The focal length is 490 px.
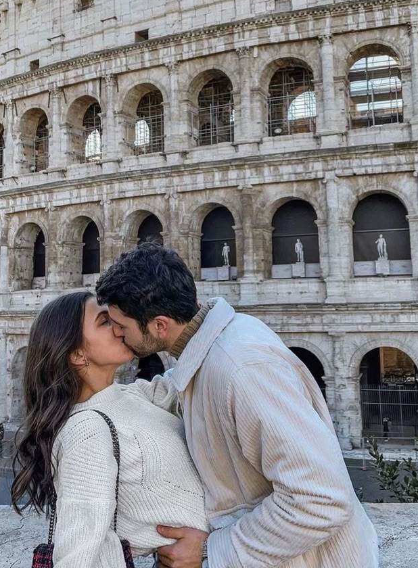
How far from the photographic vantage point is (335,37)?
16388 millimetres

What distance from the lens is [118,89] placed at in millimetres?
18743

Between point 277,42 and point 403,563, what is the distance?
680 inches

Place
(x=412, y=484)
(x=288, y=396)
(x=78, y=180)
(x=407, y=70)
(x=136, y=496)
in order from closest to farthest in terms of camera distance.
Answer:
(x=288, y=396) < (x=136, y=496) < (x=412, y=484) < (x=407, y=70) < (x=78, y=180)

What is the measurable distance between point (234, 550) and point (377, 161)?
51.3ft

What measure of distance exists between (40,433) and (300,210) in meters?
16.0

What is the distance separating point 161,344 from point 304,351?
15557 millimetres

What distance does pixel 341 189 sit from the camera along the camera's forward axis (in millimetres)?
15852

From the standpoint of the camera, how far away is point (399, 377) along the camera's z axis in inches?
644

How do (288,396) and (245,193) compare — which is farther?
(245,193)

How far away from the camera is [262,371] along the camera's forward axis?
5.25 ft

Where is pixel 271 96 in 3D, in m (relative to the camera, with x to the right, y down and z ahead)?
(2.27, -6.80, 17.98)

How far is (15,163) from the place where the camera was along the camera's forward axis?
20546 mm

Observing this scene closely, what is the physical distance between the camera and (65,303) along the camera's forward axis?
2.08m

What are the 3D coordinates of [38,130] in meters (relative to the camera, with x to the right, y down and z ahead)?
(-7.46, -6.74, 21.63)

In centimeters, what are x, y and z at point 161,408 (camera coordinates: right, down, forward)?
(-22, 58, 229)

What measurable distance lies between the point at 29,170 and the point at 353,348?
1489 cm

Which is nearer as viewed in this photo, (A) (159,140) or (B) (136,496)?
(B) (136,496)

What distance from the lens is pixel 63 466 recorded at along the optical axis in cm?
168

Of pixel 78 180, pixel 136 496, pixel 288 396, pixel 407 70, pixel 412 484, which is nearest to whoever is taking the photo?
pixel 288 396

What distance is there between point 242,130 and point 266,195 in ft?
7.84

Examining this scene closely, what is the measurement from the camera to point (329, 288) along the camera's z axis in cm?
1557
